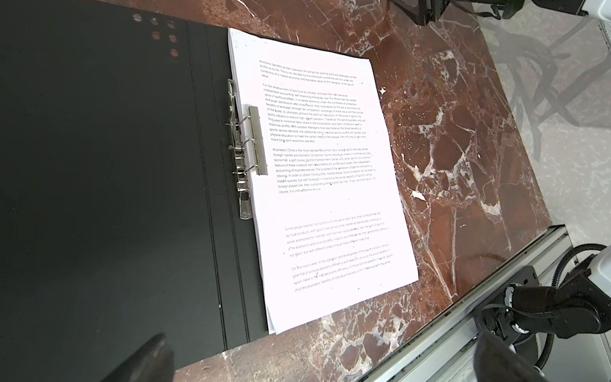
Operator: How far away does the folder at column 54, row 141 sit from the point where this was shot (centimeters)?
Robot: 24.8 cm
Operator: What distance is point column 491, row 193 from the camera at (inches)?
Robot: 21.5 in
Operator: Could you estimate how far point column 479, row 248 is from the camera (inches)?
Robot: 19.4 in
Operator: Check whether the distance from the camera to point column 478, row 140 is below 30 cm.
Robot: no
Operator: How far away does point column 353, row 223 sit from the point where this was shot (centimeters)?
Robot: 37.0 cm
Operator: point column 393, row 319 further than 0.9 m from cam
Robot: no
